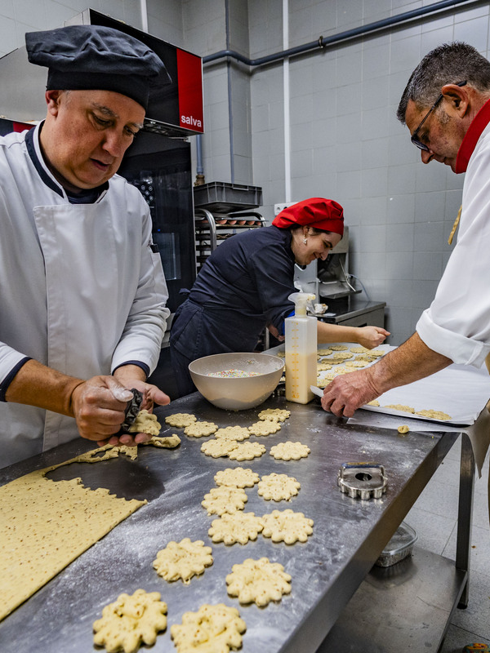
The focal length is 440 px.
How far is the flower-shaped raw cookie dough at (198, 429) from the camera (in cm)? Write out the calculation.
Edges: (184, 430), (217, 428)
Real size ≈ 9.9 cm
Size in pixels = sqrt((217 - 184)^2 + (430 - 428)^2) = 33 px
Distance from the camera = focal length * real size / size in pixels = 440 * 9.9 / 33 = 132.0 cm
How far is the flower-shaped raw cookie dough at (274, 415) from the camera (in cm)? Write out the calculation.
Edges: (258, 413), (289, 416)
Real size ≈ 10.0 cm
Size in pixels = sqrt((289 - 258)^2 + (416 - 413)^2) = 31 px
Distance from the camera = focal length * real size / size in pixels = 440 * 10.0 / 31 = 141.9 cm
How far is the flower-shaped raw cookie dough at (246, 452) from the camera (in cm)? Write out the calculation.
Edges: (228, 454), (266, 450)
Real size ≈ 10.2 cm
Size in pixels = sqrt((266 - 228)^2 + (454 - 450)^2) = 38 px
Distance from the camera = focal length * real size / size in pixels = 440 * 10.2 / 38 = 118.1 cm
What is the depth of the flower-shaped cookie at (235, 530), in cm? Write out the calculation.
Edges: (208, 529), (263, 526)
Real size ≈ 10.7 cm
Size in pixels = sqrt((263 - 208)^2 + (529 - 526)^2) = 55 px
Distance from the camera = focal length * real size / size in pixels = 440 * 10.7 / 55 = 85.6 cm
